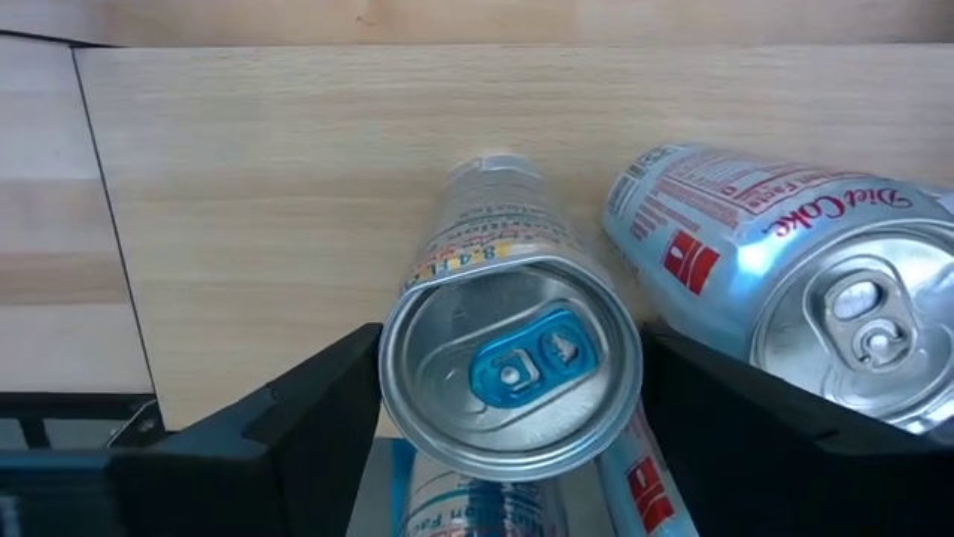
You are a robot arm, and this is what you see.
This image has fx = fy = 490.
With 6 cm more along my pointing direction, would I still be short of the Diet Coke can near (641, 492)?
no
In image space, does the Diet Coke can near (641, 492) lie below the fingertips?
yes
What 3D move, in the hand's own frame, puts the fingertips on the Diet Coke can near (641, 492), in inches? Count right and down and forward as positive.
(1.7, 2.5, 0.9)
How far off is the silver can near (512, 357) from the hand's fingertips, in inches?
0.5
